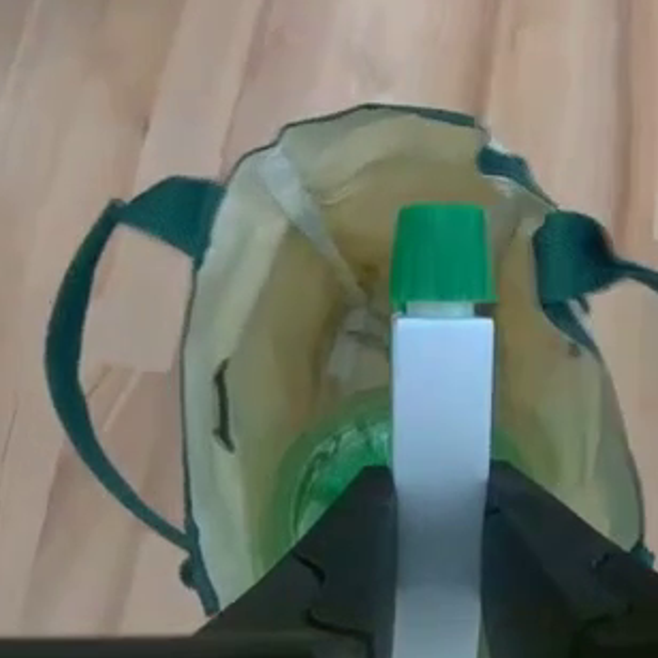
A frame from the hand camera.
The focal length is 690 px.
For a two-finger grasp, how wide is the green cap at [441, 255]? about 1.3 cm
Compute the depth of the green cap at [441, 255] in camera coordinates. about 9.6 cm
